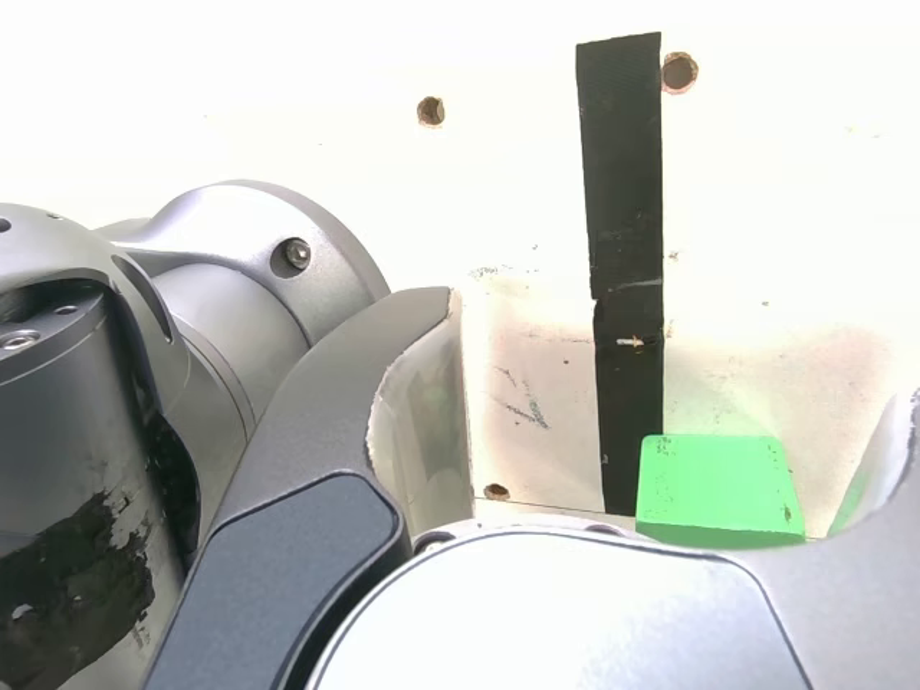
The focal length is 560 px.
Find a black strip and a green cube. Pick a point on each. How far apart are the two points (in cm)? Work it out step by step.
Black strip: pixel (618, 72), depth: about 13.6 cm
Green cube: pixel (713, 492), depth: about 15.0 cm
Offset in the image plane: about 11.0 cm
Depth offset = 15.0 - 13.6 = 1.4 cm
Total distance = sqrt(offset in the image plane^2 + depth offset^2) = sqrt(11.0^2 + 1.4^2) = 11.1 cm
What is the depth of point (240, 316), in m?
0.162
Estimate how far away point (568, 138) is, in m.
0.147
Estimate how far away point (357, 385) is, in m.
0.087
